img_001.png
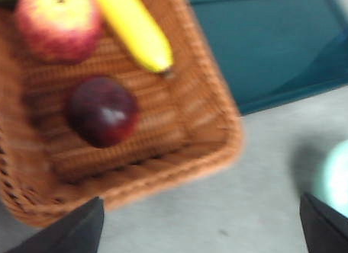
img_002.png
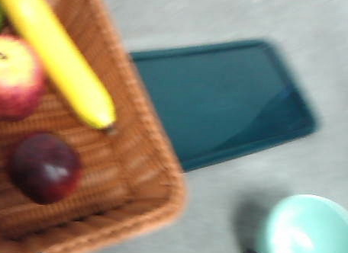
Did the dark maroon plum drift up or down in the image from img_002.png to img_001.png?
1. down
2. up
2
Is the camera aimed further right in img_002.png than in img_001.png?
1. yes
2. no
1
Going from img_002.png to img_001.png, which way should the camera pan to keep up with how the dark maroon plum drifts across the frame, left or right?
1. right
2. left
1
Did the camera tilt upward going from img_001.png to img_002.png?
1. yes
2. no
1
